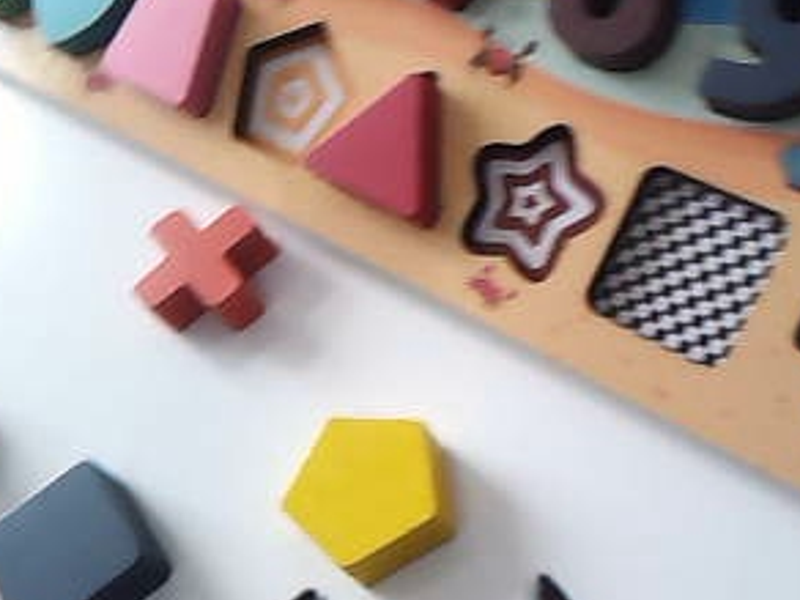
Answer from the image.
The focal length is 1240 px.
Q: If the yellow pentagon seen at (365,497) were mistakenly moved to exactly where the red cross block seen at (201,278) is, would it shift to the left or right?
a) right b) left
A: b
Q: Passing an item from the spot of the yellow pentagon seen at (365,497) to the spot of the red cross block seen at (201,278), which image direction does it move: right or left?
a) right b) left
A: b
